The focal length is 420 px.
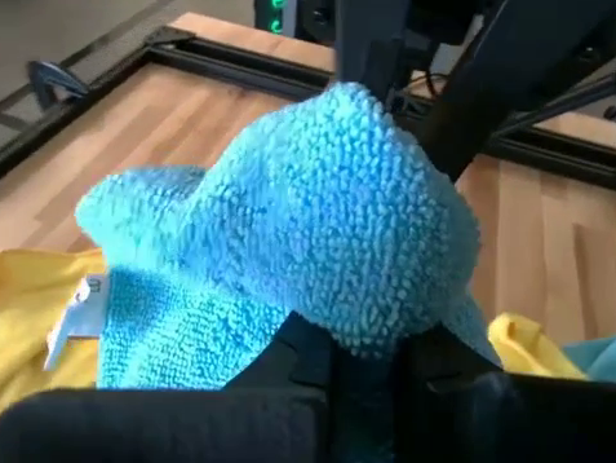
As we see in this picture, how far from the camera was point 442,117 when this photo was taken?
116 mm

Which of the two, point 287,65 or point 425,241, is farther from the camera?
point 287,65

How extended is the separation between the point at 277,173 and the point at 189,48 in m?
0.623

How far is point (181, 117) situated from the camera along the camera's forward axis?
0.544m

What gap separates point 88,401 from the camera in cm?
3.6

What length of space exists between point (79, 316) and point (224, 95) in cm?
49.2

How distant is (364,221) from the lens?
0.084 metres

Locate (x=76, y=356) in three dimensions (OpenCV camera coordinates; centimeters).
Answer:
(-17.6, 9.5, 31.7)

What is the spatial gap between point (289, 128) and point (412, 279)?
0.043m

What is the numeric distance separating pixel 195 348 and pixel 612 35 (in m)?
0.128

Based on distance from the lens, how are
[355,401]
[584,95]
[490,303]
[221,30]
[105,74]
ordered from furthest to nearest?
[221,30] → [105,74] → [584,95] → [490,303] → [355,401]

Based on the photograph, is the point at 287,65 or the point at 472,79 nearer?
the point at 472,79

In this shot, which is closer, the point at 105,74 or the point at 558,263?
the point at 558,263

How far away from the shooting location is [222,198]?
0.098 m

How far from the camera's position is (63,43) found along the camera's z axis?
2.241 metres

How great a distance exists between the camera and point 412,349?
0.234 ft

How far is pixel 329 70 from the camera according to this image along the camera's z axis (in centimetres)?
62.8

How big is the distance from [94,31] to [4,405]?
8.498 feet

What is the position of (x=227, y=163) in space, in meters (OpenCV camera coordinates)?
(-0.019, -0.016, 0.101)

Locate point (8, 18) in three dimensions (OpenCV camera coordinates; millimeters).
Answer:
(-1675, -1188, 2337)

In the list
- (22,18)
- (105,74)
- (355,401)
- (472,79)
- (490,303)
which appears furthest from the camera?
(22,18)

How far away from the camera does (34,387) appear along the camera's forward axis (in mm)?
300

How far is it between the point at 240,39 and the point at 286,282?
659mm
